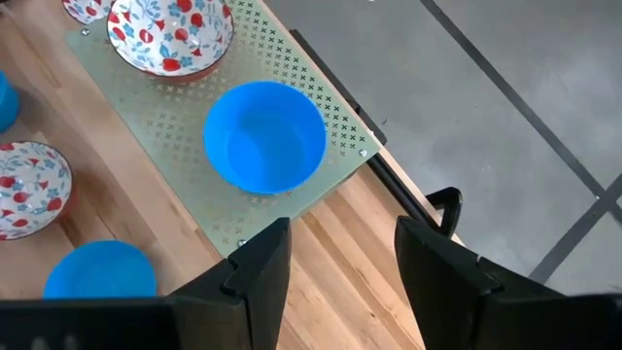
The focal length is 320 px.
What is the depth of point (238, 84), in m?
0.370
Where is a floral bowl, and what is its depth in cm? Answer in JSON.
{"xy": [35, 171], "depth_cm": 41.7}
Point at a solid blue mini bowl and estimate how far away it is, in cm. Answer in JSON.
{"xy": [104, 270], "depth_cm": 40.4}
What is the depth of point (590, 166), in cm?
169.3
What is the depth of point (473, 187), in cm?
153.2
